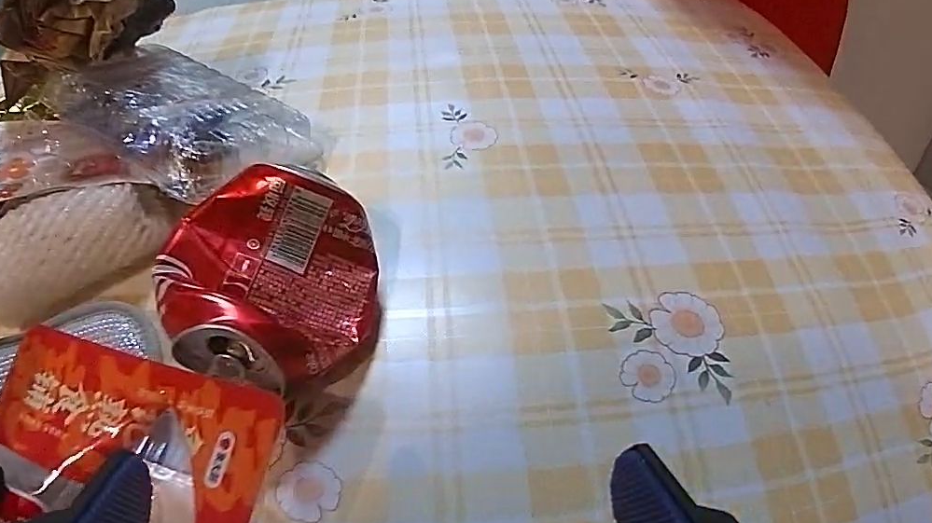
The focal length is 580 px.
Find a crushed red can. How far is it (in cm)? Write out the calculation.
Location: (266, 280)
Endpoints: (164, 248), (378, 303)
Size in the image = sqrt((378 - 164)^2 + (303 - 248)^2) = 221 px
Physical size: about 10.0 cm
Depth = focal length * physical size / size in the image = 580 * 10.0 / 221 = 26.2 cm
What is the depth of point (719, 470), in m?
0.204
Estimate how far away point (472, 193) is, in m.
0.320
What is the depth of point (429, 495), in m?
0.215
